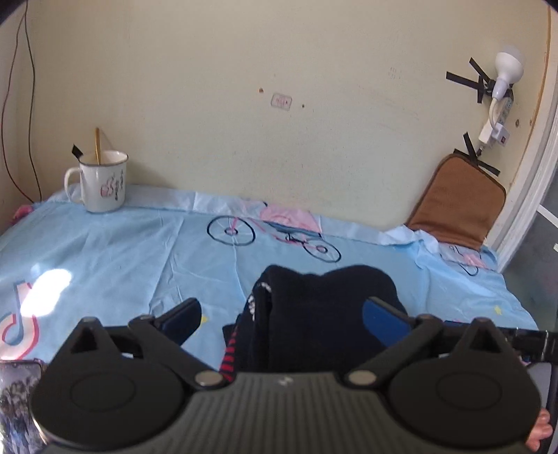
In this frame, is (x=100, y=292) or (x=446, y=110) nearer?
(x=100, y=292)

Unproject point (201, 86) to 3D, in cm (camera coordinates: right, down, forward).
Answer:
(-13.9, -25.3, 35.9)

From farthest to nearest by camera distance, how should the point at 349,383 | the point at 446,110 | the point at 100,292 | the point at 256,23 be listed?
the point at 446,110
the point at 256,23
the point at 100,292
the point at 349,383

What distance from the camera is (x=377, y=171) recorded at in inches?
19.23

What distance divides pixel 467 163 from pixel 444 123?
0.381 ft

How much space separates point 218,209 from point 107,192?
19.6 cm

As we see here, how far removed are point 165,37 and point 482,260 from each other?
2.894 ft

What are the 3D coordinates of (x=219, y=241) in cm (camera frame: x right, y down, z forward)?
(-9.5, 0.3, 37.0)

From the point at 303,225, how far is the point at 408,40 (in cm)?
42.6

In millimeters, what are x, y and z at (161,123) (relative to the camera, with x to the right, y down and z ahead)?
(-213, -200, 379)

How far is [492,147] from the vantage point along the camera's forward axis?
48.4 cm

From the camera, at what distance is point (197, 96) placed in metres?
0.367

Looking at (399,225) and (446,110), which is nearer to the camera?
(446,110)

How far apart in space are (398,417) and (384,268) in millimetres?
421

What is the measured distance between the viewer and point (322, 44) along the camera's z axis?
0.342 metres

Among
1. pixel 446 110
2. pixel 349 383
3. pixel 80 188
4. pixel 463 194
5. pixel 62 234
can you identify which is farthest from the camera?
pixel 463 194

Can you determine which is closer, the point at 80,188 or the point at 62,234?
the point at 62,234

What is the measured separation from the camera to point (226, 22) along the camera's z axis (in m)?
0.302

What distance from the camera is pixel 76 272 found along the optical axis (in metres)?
0.231

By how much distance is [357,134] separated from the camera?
443 millimetres

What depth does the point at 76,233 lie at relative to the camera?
10.81 inches

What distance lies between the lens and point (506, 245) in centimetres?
58.1

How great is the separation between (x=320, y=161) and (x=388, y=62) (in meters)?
0.237
